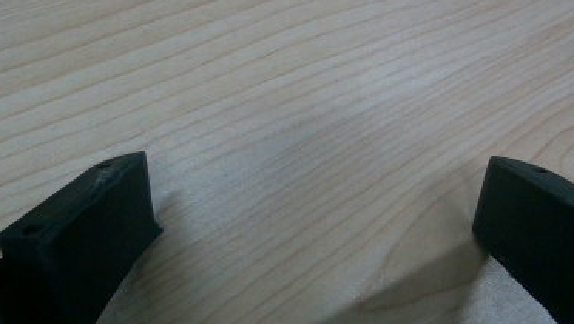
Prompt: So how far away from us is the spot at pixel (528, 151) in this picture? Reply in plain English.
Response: Estimated at 4.3 inches.

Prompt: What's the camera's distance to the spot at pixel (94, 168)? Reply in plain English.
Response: I'd estimate 3.0 inches.

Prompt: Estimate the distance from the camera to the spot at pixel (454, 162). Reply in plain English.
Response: That's 4.2 inches.

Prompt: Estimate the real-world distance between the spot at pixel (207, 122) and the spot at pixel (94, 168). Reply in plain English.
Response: The distance is about 1.7 inches.

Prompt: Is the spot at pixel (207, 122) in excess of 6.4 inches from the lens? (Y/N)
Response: N.

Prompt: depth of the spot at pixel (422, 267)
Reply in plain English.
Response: The camera is 3.7 inches from the spot at pixel (422, 267).

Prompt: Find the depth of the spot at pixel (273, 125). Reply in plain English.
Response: About 4.3 inches from the camera.

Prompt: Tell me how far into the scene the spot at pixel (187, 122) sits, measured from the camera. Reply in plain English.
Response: Roughly 4.3 inches.

